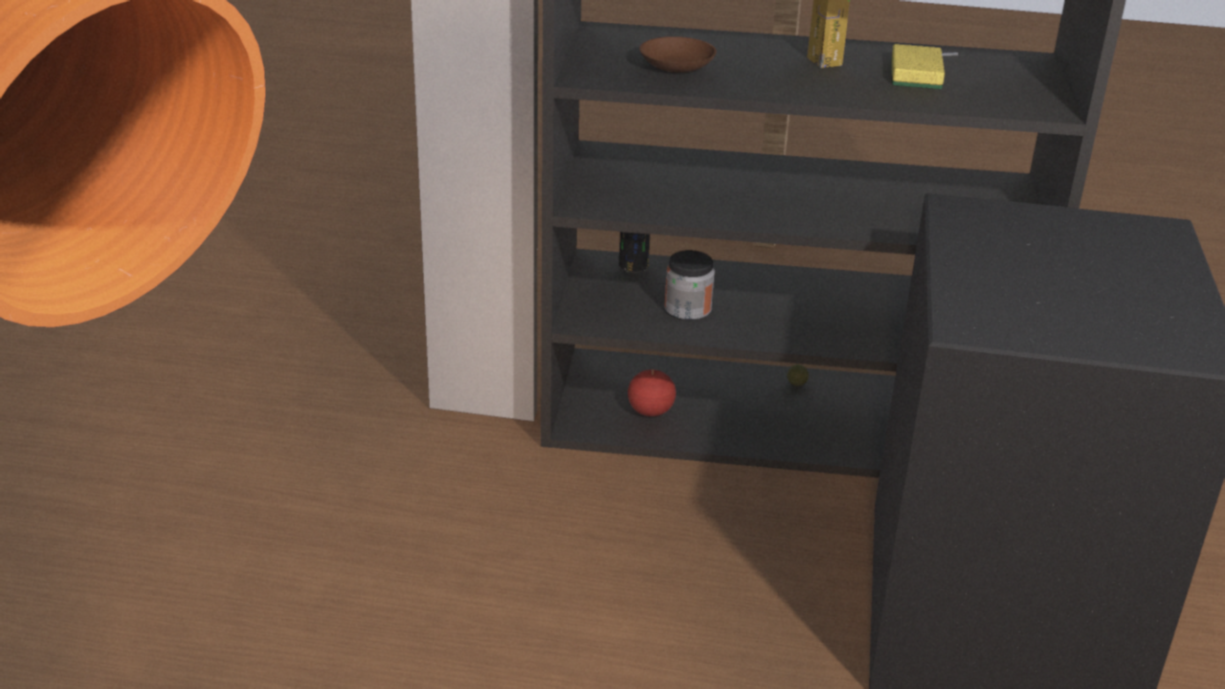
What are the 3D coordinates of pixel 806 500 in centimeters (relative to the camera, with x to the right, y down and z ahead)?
(31.6, 25.5, 229.6)

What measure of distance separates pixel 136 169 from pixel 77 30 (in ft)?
0.116

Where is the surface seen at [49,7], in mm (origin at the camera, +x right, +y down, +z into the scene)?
(-101, -61, 254)

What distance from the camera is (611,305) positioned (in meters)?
2.364

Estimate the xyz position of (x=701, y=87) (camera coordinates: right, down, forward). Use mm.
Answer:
(132, -379, 2077)

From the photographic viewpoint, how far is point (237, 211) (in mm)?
3124

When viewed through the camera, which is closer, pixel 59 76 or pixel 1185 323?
pixel 59 76

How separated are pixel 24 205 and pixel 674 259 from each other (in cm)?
200.7

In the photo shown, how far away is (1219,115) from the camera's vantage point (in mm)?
3793

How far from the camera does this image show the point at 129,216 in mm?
319

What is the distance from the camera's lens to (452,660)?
6.438 ft

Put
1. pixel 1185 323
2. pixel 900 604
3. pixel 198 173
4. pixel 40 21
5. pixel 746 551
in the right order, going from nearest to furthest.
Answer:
pixel 40 21, pixel 198 173, pixel 1185 323, pixel 900 604, pixel 746 551

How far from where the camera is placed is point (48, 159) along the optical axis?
324mm

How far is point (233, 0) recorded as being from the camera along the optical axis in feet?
14.307

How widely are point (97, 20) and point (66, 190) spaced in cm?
3.9

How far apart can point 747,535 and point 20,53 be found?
2024 millimetres

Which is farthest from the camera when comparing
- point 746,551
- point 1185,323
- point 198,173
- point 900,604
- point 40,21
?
point 746,551

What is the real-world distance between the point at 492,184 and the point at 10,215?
1.937 metres

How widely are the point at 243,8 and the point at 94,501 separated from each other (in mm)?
2447

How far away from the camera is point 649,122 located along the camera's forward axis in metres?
3.628

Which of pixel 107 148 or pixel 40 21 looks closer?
pixel 40 21

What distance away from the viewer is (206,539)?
2169 mm
